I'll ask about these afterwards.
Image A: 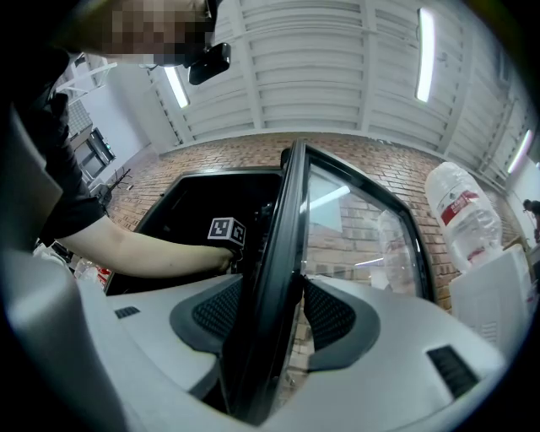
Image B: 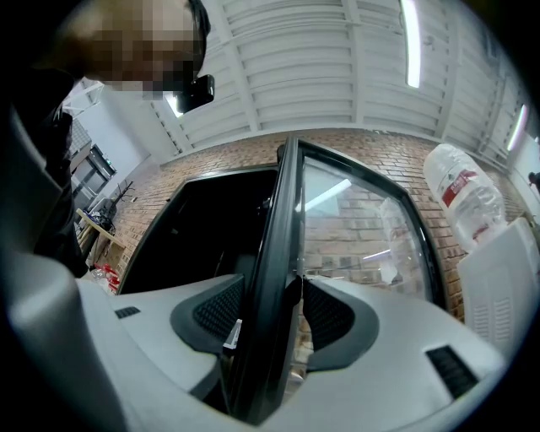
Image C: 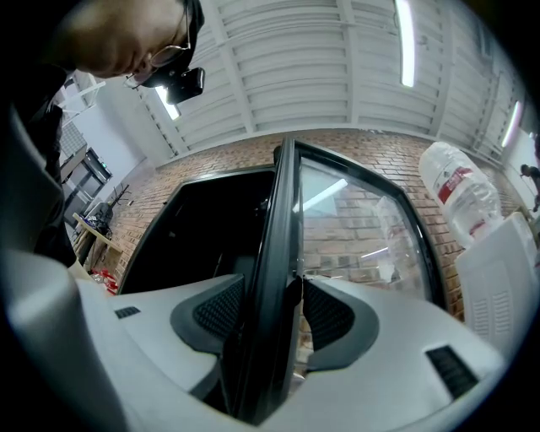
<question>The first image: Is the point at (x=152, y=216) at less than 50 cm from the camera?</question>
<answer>yes</answer>
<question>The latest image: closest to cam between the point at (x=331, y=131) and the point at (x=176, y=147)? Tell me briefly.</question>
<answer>The point at (x=331, y=131).</answer>
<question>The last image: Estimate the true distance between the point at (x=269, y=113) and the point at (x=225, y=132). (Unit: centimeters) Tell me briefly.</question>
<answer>Best guess: 79 cm.</answer>
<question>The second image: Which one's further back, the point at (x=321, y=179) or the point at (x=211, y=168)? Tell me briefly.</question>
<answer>Farther: the point at (x=211, y=168)</answer>
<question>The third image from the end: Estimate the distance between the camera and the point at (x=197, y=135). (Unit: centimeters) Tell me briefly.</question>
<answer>About 203 cm.</answer>
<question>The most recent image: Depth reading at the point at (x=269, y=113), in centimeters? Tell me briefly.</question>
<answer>Roughly 156 cm from the viewpoint.</answer>
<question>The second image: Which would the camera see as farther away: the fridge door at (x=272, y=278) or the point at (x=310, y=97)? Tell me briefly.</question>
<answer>The point at (x=310, y=97).</answer>
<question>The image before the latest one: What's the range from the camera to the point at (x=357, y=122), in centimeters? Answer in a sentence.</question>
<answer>It's 130 cm away.</answer>
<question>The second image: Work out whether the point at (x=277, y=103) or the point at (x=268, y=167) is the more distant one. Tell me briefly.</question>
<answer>Looks like the point at (x=277, y=103).</answer>
